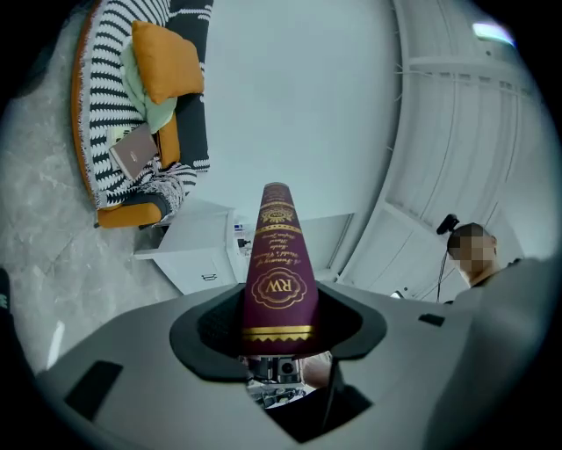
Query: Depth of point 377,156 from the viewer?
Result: ~1.34 m
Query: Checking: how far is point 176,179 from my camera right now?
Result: ~0.59 m
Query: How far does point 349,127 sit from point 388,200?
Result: ~1.17 m
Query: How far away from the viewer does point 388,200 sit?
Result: ~1.55 m
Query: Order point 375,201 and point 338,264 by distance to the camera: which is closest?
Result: Point 375,201
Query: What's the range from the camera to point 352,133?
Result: ~1.11 m
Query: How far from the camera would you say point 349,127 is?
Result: ~1.07 m
